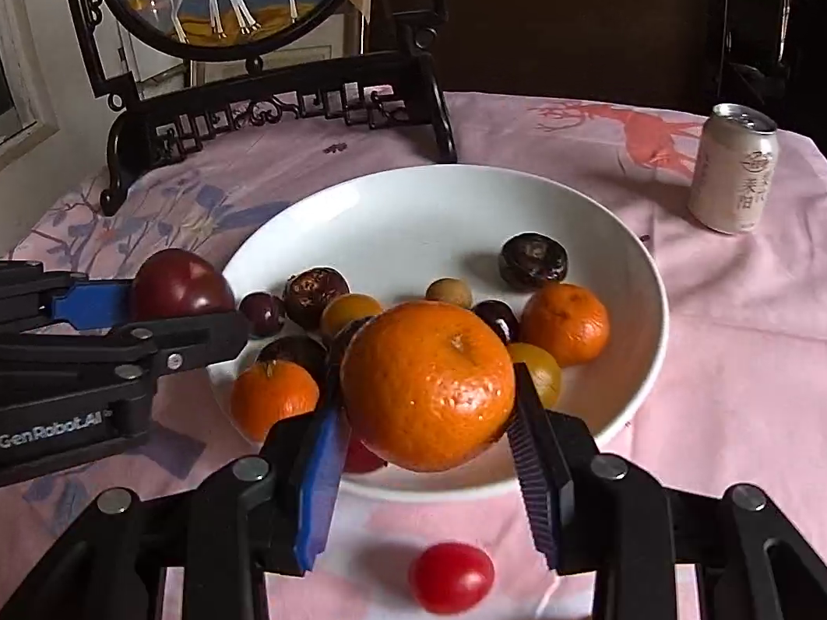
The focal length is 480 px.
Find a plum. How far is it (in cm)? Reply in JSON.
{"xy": [182, 284], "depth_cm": 15.0}
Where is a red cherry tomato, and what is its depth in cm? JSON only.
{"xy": [451, 578], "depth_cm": 14.4}
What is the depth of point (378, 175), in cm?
35.5
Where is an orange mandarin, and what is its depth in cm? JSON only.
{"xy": [427, 395], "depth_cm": 9.6}
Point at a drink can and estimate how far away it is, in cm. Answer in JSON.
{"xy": [733, 169], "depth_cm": 29.4}
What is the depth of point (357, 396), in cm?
10.1
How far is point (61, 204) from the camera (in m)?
0.458
